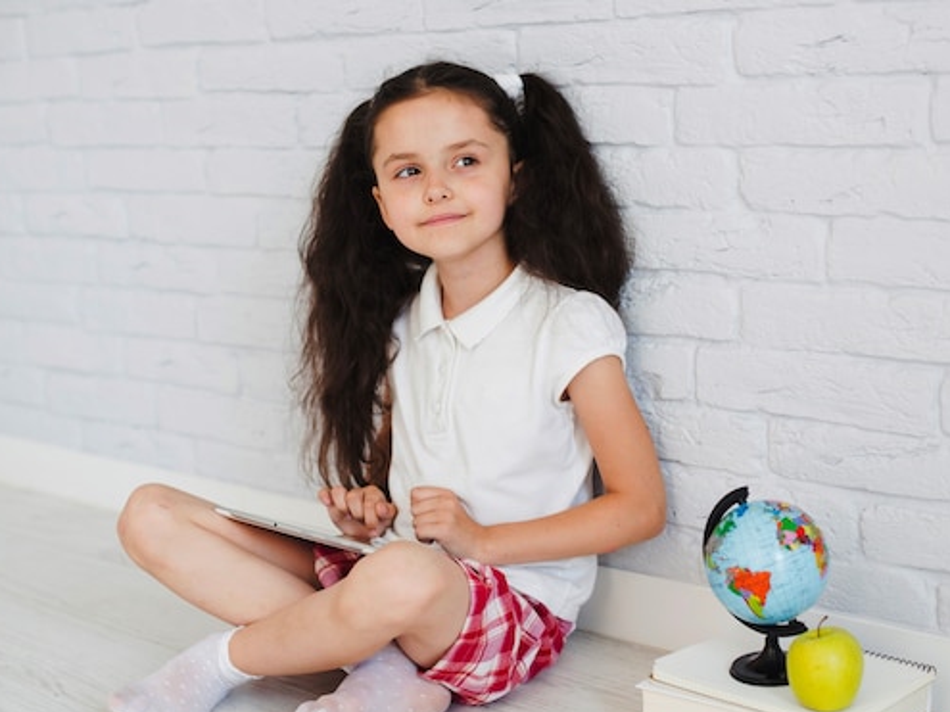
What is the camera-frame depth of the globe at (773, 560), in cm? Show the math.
Edge pixels: (765, 499), (765, 627)
Actual size parallel to the image plane ≈ 12.4 cm
Apparent size = 627 - 499 = 128 px
Focal length ≈ 1480 px
Distance from the camera = focal length × actual size / apparent size = 1480 × 12.4 / 128 = 143.4 cm
